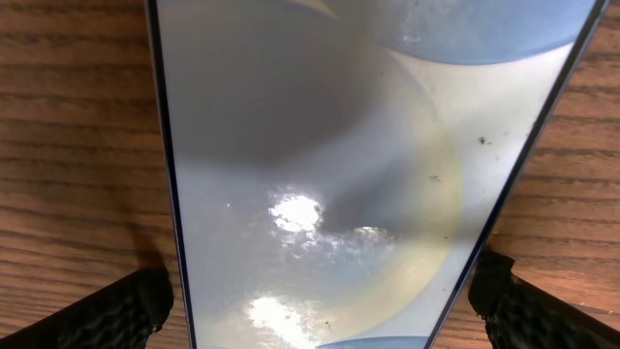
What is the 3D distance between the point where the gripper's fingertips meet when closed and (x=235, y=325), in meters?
0.028

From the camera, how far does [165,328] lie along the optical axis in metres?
0.107

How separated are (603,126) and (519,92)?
0.079 feet

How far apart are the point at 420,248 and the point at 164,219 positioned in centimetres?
6.9

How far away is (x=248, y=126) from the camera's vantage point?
0.219 ft

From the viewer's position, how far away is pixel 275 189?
0.074 meters

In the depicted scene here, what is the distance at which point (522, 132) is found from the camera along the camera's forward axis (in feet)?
0.230

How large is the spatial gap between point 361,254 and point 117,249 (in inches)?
2.73

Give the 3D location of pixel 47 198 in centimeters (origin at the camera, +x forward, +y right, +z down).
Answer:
(8.1, -6.8, 0.6)

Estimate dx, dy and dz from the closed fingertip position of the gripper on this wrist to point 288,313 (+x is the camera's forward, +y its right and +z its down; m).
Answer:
(0.001, -0.006, 0.009)

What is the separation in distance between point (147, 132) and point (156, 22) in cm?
2.4

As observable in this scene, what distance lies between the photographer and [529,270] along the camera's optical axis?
93mm

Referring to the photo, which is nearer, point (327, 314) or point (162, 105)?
point (162, 105)

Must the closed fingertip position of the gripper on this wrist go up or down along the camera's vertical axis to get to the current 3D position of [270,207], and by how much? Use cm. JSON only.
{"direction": "up", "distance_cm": 2.6}

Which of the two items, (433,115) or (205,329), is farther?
(205,329)

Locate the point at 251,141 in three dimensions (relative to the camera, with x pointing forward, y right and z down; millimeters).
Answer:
(69, -13, -7)

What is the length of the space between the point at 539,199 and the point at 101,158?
110mm

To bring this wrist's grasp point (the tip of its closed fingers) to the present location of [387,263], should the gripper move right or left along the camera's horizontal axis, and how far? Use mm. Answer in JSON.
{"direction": "right", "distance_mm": 22}

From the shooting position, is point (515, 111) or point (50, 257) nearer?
point (515, 111)

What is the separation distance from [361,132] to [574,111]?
0.048 m

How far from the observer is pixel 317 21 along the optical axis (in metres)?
0.057

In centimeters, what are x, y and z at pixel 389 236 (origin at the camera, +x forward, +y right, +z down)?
(8.2, 2.1, 1.6)

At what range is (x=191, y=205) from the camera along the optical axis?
0.079 meters

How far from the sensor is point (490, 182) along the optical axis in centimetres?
7.6

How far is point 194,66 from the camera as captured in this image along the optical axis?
0.062 m
